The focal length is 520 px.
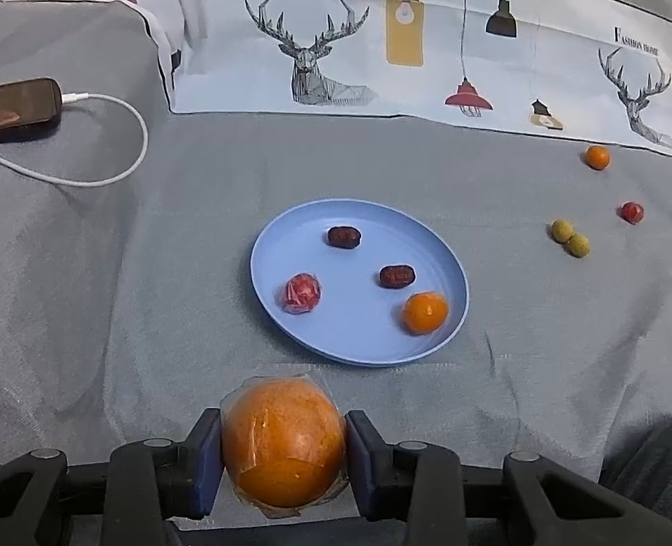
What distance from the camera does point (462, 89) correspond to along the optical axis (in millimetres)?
762

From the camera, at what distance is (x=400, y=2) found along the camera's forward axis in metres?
0.721

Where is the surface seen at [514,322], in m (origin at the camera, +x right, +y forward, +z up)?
(0.172, 0.470, -0.045)

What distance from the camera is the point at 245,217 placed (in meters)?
0.524

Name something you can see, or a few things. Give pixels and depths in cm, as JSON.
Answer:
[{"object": "red wrapped fruit", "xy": [302, 292], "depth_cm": 42.9}, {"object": "small red fruit", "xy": [631, 211], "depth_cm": 62.0}, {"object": "blue plate", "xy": [302, 243], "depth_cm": 49.4}, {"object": "small orange fruit", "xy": [597, 157], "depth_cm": 68.7}, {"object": "grey bedcover", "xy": [27, 278], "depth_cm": 27.0}, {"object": "small tangerine", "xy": [425, 312], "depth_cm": 43.2}]

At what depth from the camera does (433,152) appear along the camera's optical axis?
0.657m

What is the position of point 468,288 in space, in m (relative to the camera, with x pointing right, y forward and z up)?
(0.122, 0.461, -0.013)

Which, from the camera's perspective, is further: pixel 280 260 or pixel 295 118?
pixel 295 118

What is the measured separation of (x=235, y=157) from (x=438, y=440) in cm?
39.8

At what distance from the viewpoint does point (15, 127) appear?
311 mm

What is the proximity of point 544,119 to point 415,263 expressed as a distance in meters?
0.448

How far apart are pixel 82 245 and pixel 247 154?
29.4cm

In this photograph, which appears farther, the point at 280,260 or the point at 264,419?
the point at 280,260

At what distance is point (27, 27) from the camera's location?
445mm

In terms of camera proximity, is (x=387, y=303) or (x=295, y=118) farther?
(x=295, y=118)

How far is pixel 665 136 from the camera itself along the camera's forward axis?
819 mm

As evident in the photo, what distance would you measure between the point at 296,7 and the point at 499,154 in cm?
36.9

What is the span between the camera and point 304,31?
2.366 ft
